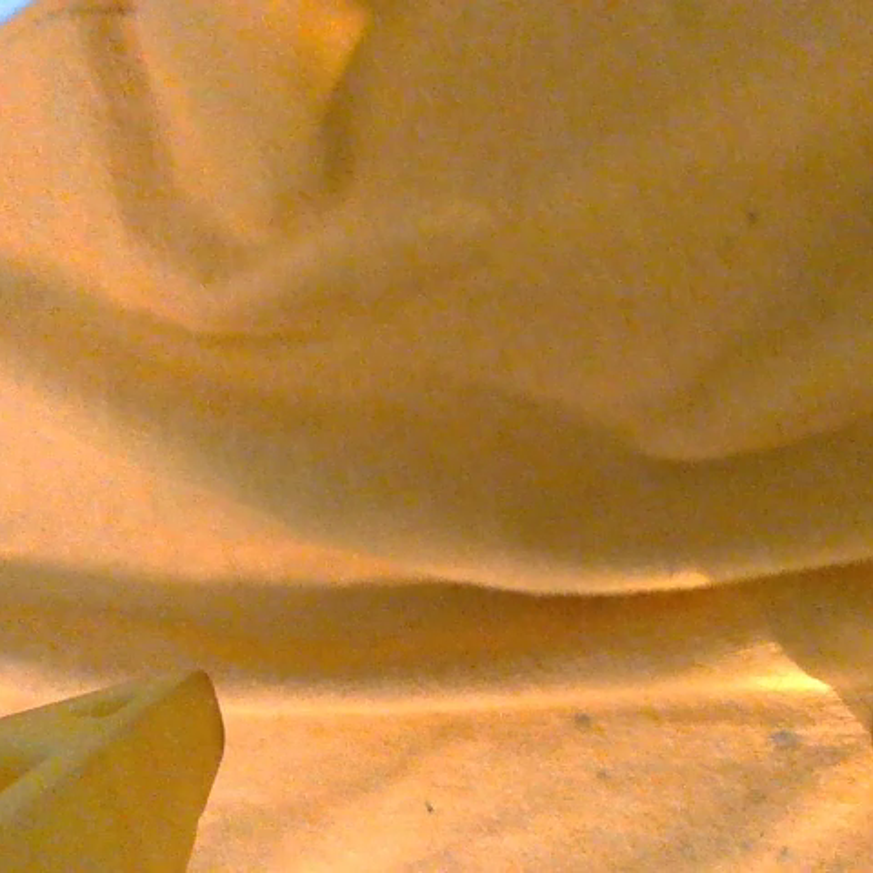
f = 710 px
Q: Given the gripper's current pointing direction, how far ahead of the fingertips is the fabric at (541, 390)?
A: Approximately 2.6 centimeters
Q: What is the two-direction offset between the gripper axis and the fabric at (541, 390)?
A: Left by 0.1 centimeters, up by 3.4 centimeters
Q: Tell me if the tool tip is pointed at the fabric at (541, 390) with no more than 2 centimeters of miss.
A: No
